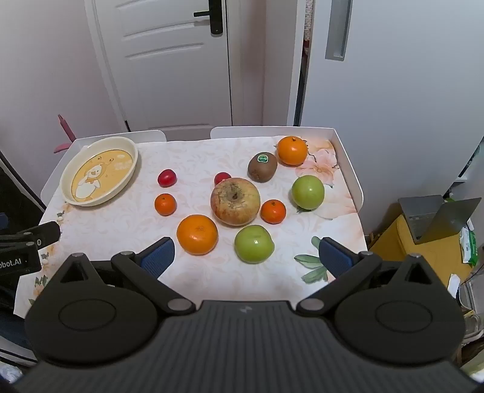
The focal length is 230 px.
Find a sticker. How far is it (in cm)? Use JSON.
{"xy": [263, 158], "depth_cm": 40.0}
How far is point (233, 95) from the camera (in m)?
1.31
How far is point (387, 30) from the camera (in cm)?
33.4
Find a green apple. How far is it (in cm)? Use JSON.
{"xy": [254, 243], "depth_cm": 28.5}
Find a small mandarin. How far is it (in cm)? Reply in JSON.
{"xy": [273, 211], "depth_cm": 33.8}
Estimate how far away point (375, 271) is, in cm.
7.1
